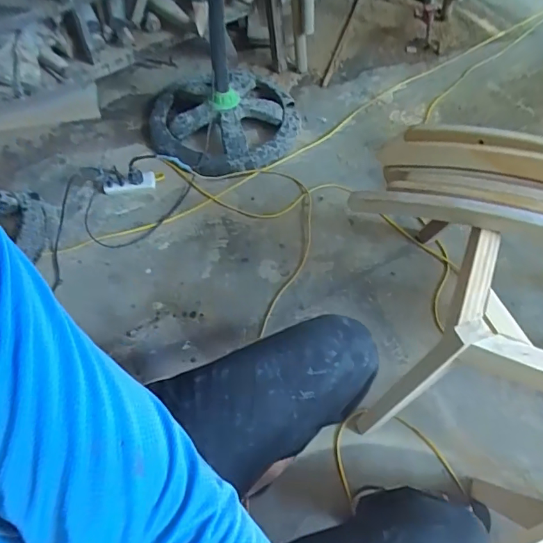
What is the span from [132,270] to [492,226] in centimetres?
84.7

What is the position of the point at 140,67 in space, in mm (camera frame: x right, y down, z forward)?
(-473, -737, 1687)

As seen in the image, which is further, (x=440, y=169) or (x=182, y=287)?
(x=182, y=287)

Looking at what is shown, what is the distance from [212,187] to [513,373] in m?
0.933

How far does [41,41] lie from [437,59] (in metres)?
1.546

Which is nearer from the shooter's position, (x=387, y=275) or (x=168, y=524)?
(x=168, y=524)

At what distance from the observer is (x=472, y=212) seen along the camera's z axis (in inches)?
32.33

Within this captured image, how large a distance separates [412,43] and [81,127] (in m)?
1.378

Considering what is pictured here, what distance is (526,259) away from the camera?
122.6 cm

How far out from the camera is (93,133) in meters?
1.424

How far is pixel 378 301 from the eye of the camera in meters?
1.191

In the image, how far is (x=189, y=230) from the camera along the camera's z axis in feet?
4.230

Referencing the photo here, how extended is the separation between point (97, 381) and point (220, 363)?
0.318 m

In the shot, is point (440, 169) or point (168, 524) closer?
point (168, 524)

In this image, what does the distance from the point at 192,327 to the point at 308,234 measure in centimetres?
41.2

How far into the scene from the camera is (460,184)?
859 mm

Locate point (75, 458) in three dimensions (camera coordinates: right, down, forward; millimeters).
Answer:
(-91, 87, 217)

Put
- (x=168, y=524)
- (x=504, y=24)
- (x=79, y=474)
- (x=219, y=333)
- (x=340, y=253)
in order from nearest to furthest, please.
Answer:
(x=79, y=474) < (x=168, y=524) < (x=219, y=333) < (x=340, y=253) < (x=504, y=24)

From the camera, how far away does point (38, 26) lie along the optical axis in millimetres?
1285

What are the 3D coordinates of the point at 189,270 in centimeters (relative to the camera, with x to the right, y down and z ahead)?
(-21.1, -0.2, 119.9)

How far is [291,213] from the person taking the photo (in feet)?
4.381

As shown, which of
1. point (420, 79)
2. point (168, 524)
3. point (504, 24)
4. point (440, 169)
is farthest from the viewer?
point (504, 24)

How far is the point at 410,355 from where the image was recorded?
3.603 feet
